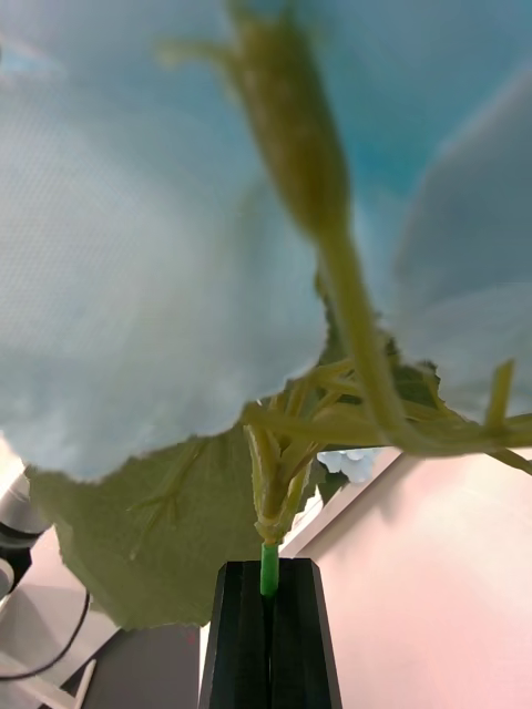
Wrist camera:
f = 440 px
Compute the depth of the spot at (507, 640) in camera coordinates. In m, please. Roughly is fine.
Somewhere near 0.32 m.
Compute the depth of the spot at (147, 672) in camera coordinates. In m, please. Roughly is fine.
The depth is 2.10 m.
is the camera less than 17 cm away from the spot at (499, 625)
no
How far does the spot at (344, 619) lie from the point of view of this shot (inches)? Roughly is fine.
18 in.
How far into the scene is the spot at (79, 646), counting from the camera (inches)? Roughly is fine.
Around 106 in.
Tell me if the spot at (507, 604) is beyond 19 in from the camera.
no
